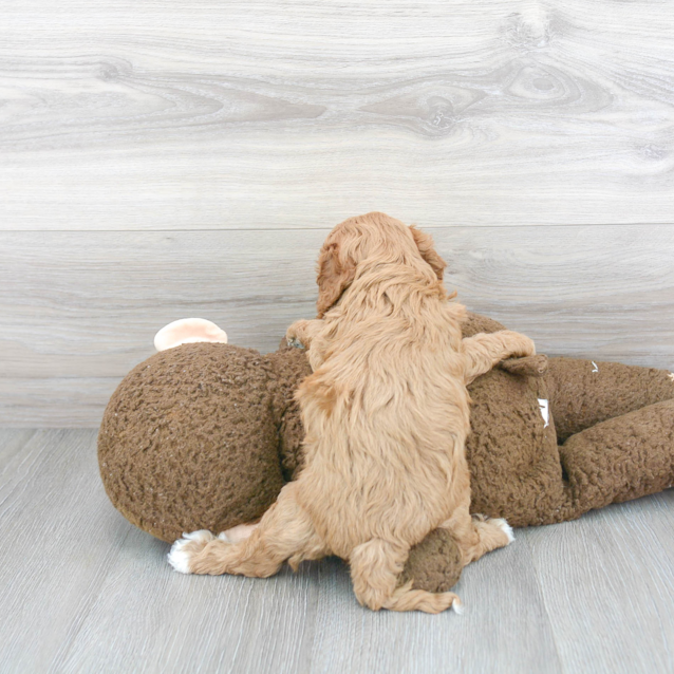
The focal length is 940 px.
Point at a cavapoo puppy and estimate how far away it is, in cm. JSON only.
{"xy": [375, 425], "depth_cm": 72.2}
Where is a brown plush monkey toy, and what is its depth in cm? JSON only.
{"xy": [516, 441], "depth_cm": 81.4}
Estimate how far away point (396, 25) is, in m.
0.907
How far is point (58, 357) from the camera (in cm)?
101.1
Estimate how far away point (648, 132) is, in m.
0.929
